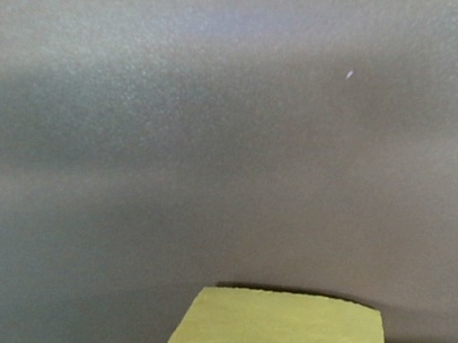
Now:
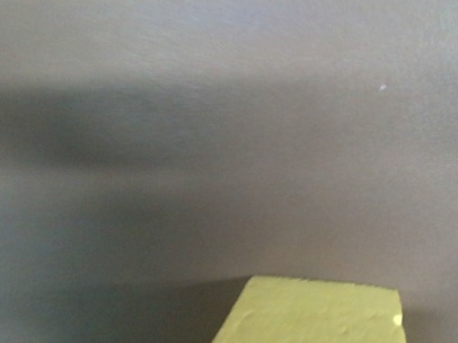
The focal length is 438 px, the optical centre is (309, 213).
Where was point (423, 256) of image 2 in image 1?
[412, 276]
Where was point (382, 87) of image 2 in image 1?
[350, 74]
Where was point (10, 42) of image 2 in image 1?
out of view
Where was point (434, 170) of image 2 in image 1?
[420, 173]
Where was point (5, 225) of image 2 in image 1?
out of view
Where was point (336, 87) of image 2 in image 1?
[294, 77]
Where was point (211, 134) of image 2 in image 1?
[152, 141]
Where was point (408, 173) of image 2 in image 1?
[388, 177]
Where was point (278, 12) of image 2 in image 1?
out of view
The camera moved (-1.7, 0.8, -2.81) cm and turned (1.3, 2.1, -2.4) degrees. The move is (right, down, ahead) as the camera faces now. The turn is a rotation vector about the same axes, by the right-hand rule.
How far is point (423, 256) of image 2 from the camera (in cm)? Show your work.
Same point in image 1: (412, 276)
Lens distortion: small
Corrected for the turn = (412, 276) rotated by (-1.3, -2.1, 2.4) degrees = (393, 290)
Shift in y = 290 − 256 = 34 px
Pixels from centre = 290 − 213 = 77 px
Depth = (focal length × move down − pixels from centre × move ahead) ÷ shift = (438 × 0.8 − 77 × (-2.81)) ÷ 34 = (350.4 − (-216.37)) ÷ 34 = 566.77 ÷ 34 = 16.7 cm
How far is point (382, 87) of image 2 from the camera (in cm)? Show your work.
Same point in image 1: (350, 74)
Lens distortion: small
Corrected for the turn = (350, 74) rotated by (-1.3, -2.1, 2.4) degrees = (339, 87)
Shift in x = 339 − 382 = -43 px
Pixels from centre = 339 − 309 = 30 px
Depth = (focal length × move right − pixels from centre × move ahead) ÷ shift = (438 × (-1.7) − 30 × (-2.81)) ÷ (-43) = (-744.6 − (-84.3)) ÷ (-43) = -660.3 ÷ (-43) = 15.4 cm
